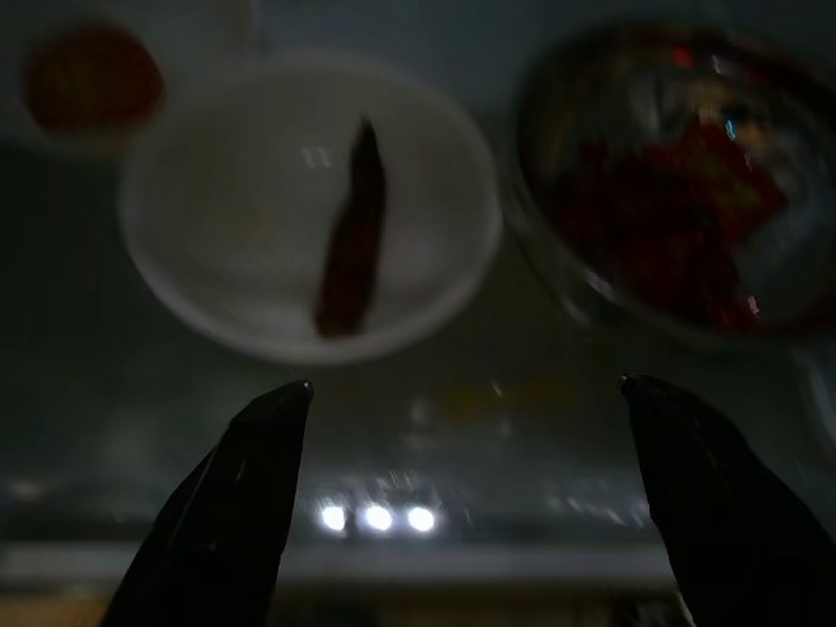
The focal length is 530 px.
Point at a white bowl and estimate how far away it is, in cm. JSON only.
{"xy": [237, 182], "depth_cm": 25.7}
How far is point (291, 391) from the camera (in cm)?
10.3
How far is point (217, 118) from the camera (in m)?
0.245
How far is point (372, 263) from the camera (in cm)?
24.3
